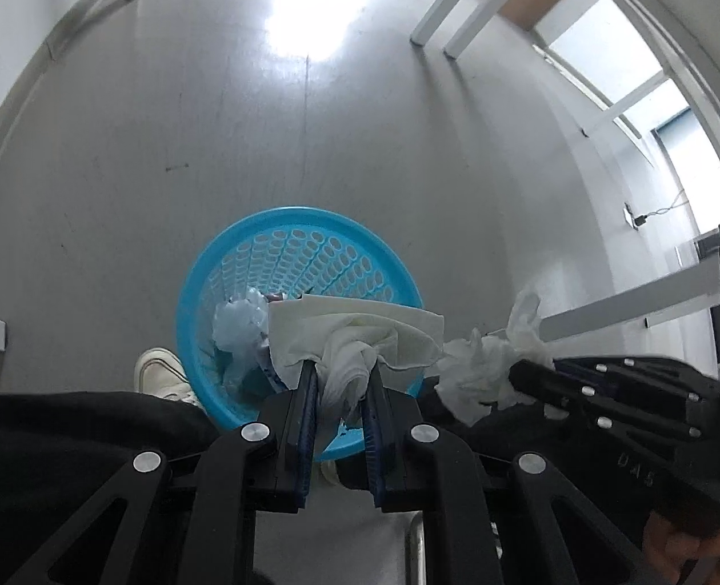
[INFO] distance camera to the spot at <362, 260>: 16.6 in
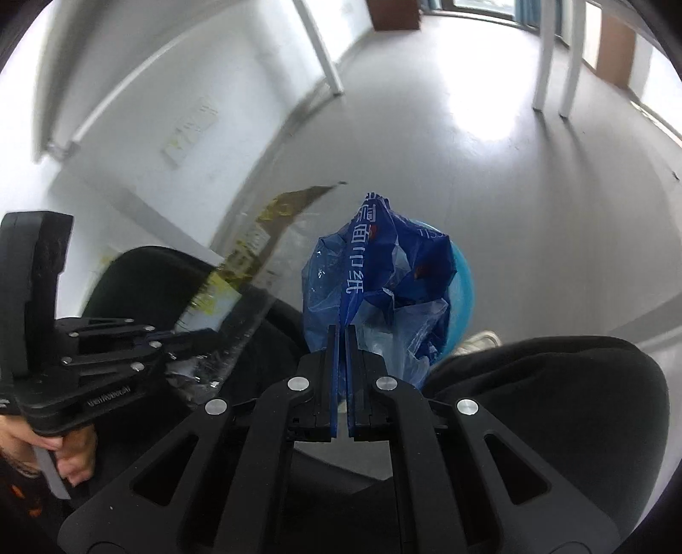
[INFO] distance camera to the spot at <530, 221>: 24.2 in
